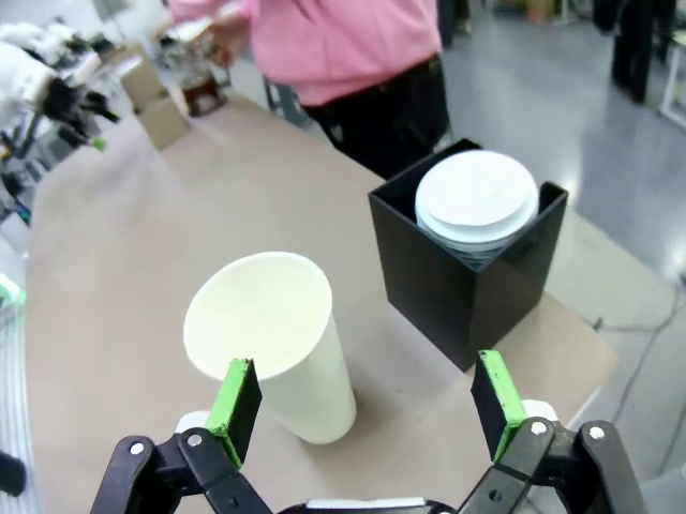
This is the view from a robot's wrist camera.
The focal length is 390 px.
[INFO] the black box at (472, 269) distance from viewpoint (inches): 8.9
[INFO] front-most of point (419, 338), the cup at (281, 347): cup at (281, 347)
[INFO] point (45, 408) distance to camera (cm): 38.2
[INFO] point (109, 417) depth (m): 0.361
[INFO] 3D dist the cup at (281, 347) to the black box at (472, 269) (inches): 5.5
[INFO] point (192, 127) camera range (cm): 77.7
